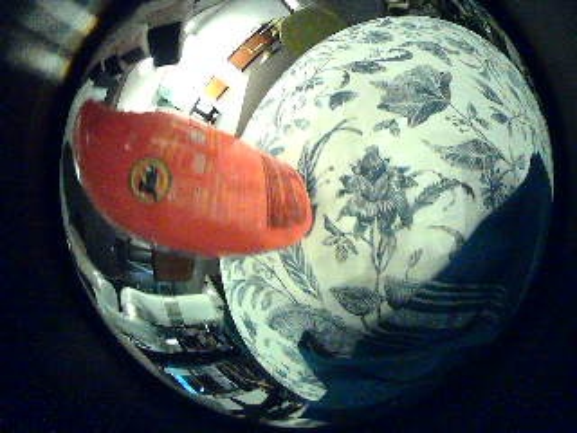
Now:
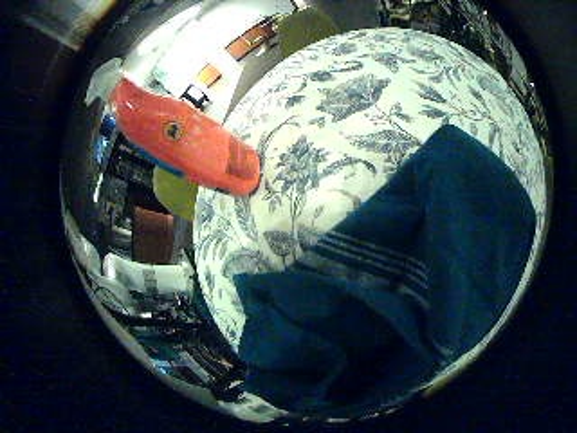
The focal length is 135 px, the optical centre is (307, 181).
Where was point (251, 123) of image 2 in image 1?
[281, 132]
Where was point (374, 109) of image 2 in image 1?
[452, 110]
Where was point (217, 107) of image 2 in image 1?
[228, 118]
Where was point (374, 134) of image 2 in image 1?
[463, 145]
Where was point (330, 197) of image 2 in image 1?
[429, 237]
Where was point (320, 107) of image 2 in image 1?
[383, 106]
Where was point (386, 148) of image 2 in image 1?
[479, 164]
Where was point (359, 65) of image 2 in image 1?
[408, 54]
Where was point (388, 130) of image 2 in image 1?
[475, 140]
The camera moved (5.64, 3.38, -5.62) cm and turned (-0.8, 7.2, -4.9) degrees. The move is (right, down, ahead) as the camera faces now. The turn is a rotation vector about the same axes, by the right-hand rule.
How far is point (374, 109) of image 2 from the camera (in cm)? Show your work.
In image 1: (452, 110)
Lens distortion: too large to triangulate
Depth by eye ≈ 15.7 cm
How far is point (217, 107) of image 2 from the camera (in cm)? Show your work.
In image 1: (228, 118)
Lens distortion: too large to triangulate
Depth by eye ≈ 238.4 cm
